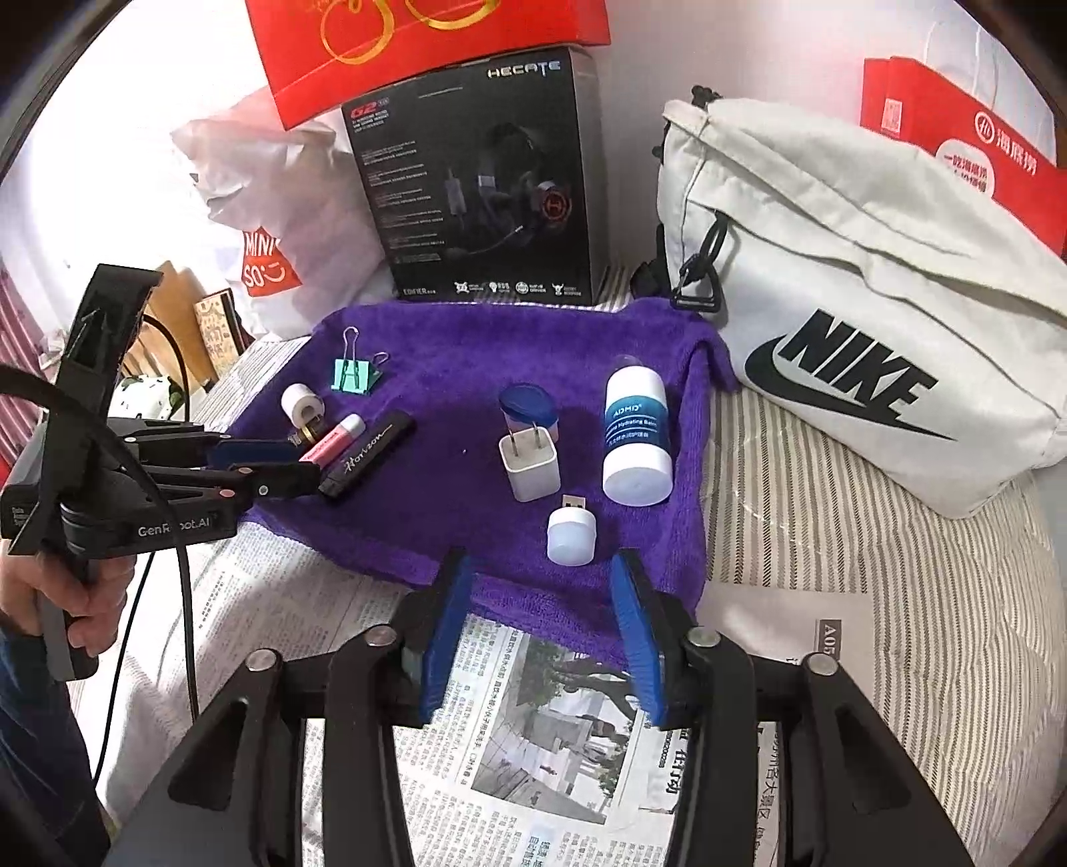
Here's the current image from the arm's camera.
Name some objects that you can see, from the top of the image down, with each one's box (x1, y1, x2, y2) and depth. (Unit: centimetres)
- black headset box: [343, 47, 607, 305]; 27.8 cm
- purple towel: [229, 299, 736, 662]; 23.9 cm
- white blue bottle: [602, 363, 673, 507]; 19.0 cm
- white tape roll: [281, 383, 325, 429]; 27.4 cm
- blue lid container: [499, 383, 558, 442]; 22.5 cm

